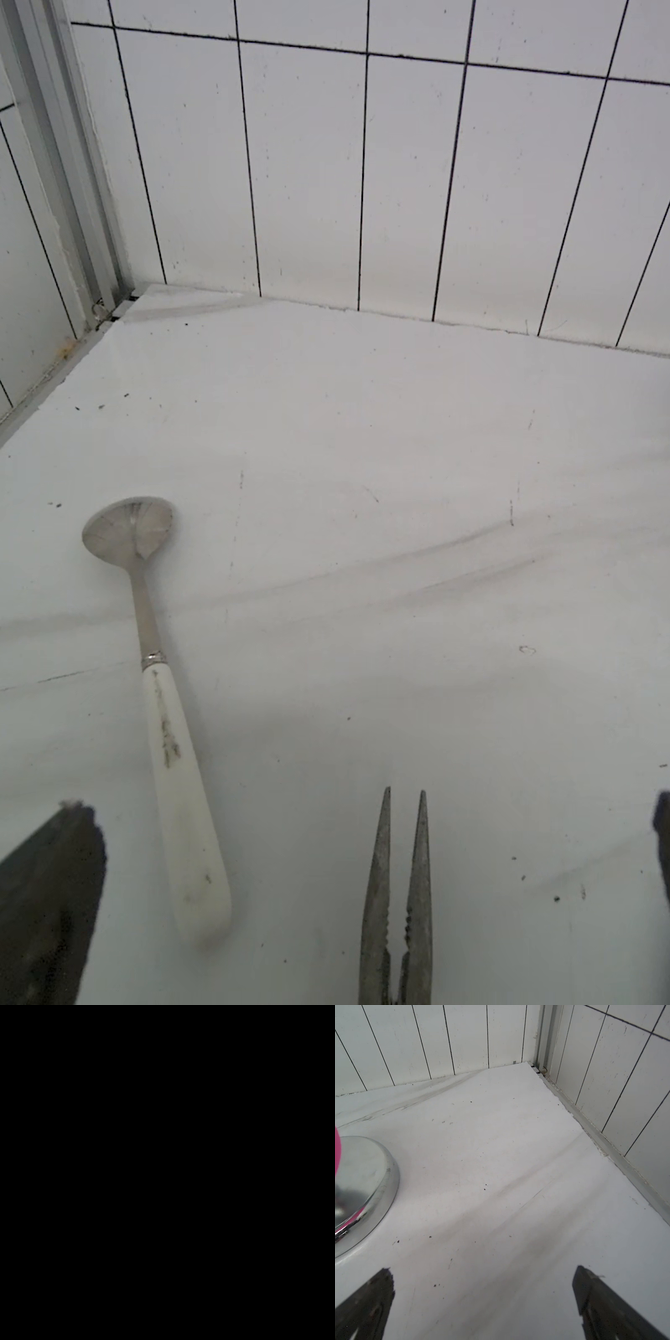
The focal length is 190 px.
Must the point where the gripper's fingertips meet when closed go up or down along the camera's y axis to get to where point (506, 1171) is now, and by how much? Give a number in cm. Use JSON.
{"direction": "up", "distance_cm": 5.2}

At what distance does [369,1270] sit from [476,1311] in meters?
0.097

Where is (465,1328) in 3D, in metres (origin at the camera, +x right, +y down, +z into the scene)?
(-0.027, 0.105, 0.132)

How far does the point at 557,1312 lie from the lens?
0.142 meters

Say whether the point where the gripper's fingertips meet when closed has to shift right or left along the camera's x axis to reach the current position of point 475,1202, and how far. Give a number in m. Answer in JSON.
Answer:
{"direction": "left", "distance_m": 0.020}

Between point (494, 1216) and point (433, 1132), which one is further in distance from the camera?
point (433, 1132)

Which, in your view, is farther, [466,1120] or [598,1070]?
[598,1070]

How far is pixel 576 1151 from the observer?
0.246 metres

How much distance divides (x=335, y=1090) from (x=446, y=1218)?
366 millimetres

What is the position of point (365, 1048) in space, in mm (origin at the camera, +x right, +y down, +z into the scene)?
(-243, -206, 308)

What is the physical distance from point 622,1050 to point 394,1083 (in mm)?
390

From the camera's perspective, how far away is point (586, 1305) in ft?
0.323

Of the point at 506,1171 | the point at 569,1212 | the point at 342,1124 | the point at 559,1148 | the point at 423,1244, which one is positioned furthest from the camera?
the point at 342,1124

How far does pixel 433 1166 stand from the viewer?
0.224 m

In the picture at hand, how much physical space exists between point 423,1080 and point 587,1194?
35.8 centimetres

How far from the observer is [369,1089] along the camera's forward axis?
351mm

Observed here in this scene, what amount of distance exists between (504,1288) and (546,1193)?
9.6cm

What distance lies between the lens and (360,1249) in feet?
0.527

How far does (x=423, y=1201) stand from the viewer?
19.3 centimetres

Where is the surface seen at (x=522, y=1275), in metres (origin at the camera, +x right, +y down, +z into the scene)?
(0.015, 0.079, 0.156)

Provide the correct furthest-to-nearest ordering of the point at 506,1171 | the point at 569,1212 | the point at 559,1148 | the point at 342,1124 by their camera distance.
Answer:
the point at 342,1124
the point at 559,1148
the point at 506,1171
the point at 569,1212

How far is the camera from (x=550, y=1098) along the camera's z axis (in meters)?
0.326

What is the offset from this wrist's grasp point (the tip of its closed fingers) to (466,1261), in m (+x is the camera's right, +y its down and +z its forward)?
(-0.023, 0.021, 0.065)

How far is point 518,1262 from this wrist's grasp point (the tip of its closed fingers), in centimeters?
7.3

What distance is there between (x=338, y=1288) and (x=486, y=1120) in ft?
0.797

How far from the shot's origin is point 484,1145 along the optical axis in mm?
250

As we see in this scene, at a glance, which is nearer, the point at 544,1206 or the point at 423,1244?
the point at 423,1244
